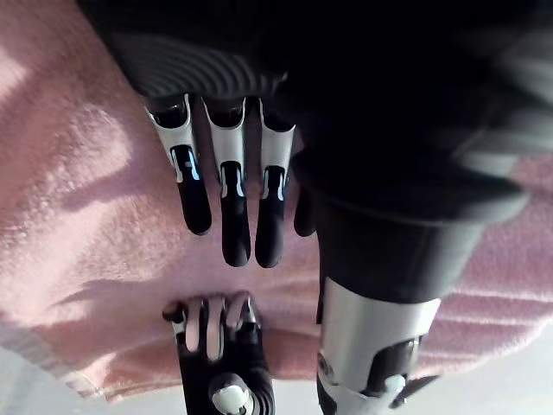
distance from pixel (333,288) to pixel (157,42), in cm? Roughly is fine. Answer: 8 cm
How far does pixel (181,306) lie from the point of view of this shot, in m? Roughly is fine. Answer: 0.19 m
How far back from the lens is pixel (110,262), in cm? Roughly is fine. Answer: 16 cm
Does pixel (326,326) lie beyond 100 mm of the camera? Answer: No
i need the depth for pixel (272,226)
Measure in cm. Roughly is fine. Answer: 13 cm
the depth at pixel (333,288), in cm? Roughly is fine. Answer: 7 cm
